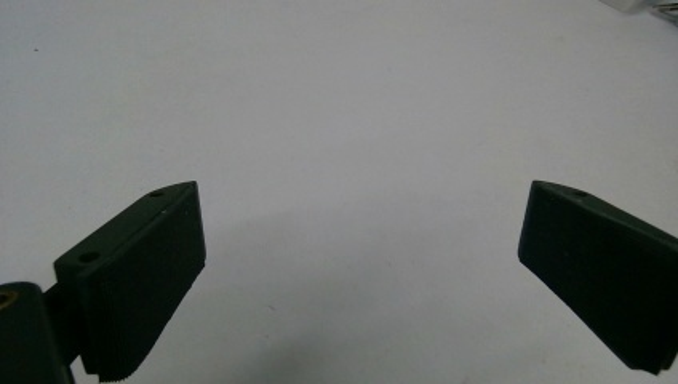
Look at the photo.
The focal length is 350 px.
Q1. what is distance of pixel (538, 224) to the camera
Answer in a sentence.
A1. Pixel (538, 224) is at a depth of 91 mm.

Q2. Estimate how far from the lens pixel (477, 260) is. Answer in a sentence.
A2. Measured from the camera, pixel (477, 260) is 161 mm away.

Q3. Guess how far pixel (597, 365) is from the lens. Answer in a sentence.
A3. The range from the camera to pixel (597, 365) is 140 mm.

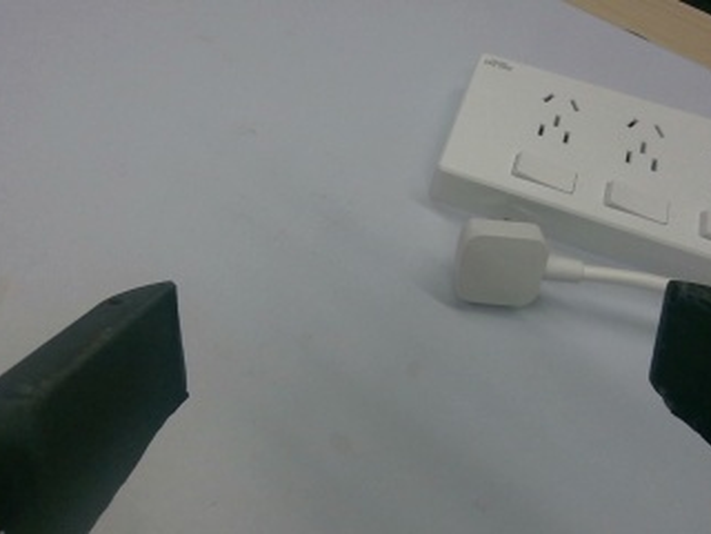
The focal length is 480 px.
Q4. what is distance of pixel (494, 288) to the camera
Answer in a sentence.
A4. Pixel (494, 288) is at a depth of 208 mm.

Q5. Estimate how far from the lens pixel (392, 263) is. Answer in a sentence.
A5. Measured from the camera, pixel (392, 263) is 229 mm away.

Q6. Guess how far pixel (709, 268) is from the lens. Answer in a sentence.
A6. The range from the camera to pixel (709, 268) is 213 mm.

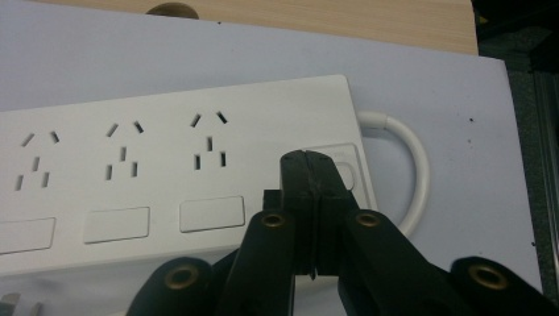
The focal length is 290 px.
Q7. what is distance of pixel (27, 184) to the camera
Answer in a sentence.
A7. Pixel (27, 184) is at a depth of 139 mm.

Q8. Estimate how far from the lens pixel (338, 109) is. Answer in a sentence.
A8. Measured from the camera, pixel (338, 109) is 152 mm away.

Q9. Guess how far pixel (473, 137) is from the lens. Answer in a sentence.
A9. The range from the camera to pixel (473, 137) is 172 mm.

